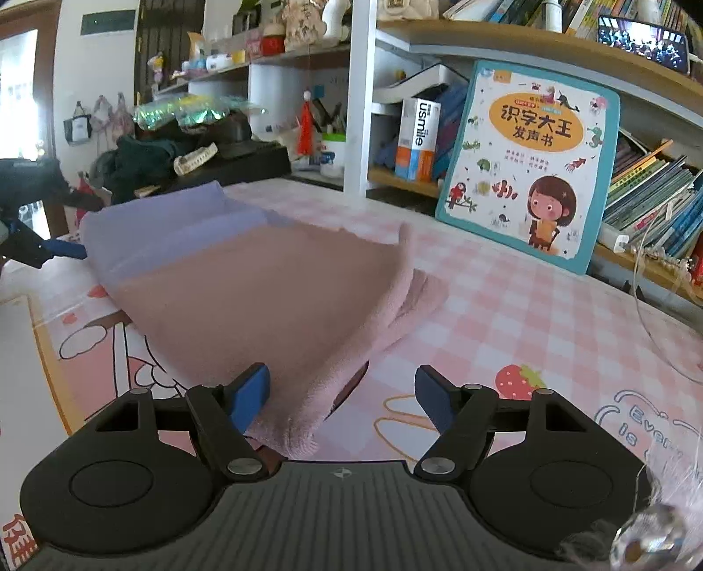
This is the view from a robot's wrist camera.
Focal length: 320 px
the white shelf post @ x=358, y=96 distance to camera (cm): 49
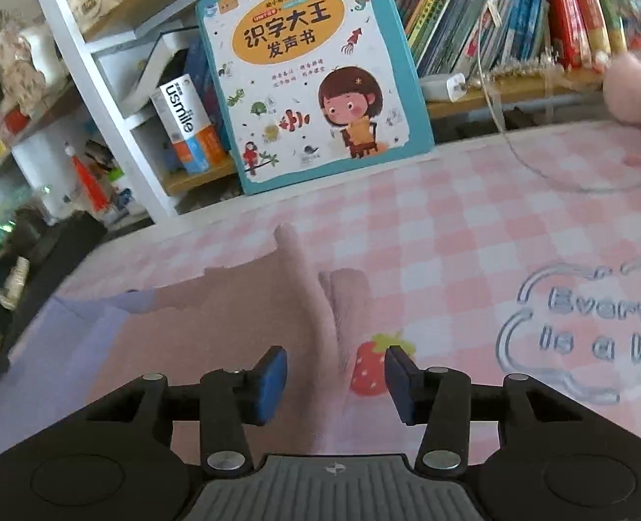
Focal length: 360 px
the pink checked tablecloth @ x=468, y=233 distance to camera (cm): 24
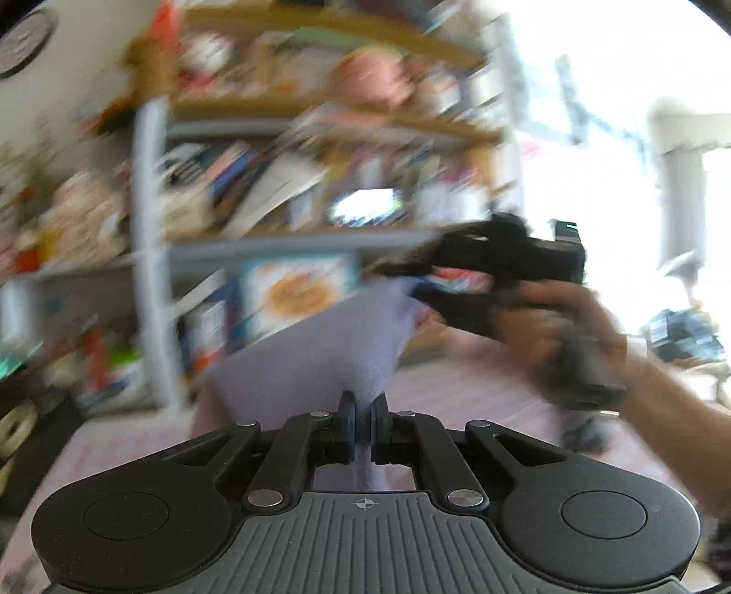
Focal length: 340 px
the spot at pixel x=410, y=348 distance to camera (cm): 79
